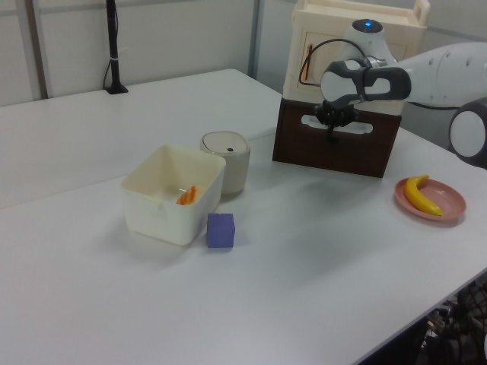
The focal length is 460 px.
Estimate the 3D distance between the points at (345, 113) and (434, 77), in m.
0.449
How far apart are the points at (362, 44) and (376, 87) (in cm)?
18.4
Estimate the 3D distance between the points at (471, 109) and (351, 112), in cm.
56.6
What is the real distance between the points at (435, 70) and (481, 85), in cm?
9.5
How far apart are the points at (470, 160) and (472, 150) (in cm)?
2.0
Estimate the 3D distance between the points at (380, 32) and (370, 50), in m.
0.045
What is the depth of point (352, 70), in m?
0.955
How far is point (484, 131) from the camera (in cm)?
64.9
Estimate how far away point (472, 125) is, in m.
0.663
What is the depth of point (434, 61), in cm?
80.0
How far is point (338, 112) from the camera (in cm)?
123.8
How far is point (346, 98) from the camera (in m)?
0.975
